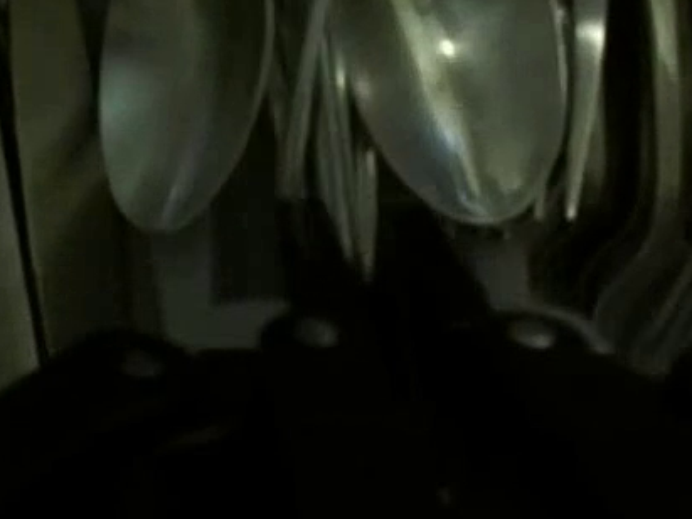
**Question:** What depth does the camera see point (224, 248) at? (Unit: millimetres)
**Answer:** Looks like 244 mm.

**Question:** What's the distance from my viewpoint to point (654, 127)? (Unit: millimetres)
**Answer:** 245 mm, roughly.

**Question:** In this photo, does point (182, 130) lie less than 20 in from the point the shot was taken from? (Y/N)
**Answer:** Y

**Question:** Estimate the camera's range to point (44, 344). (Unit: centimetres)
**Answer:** The camera is 26.2 cm from point (44, 344).

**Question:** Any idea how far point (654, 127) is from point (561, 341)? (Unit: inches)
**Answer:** About 4.7 in.

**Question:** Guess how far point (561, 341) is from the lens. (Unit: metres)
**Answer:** 0.135 m or so.

